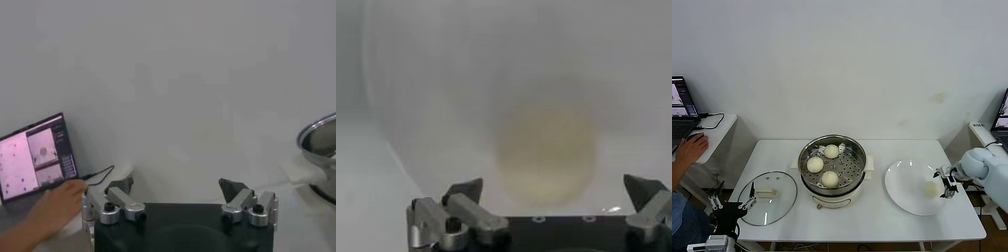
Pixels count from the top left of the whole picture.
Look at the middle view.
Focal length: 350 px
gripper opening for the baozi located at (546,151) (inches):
3.3
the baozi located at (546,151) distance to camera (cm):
29.5
